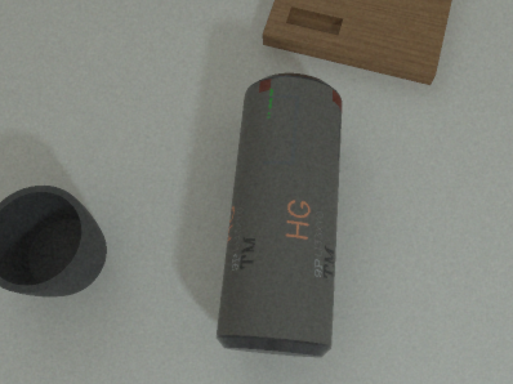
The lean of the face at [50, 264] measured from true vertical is 90 degrees.
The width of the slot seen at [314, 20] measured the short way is 13 mm.
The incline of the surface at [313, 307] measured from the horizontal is 39 degrees.
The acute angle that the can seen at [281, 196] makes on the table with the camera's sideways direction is 85 degrees.
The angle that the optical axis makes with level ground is 71 degrees.
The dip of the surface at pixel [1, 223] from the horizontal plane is 87 degrees.
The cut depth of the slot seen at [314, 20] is 7 mm.
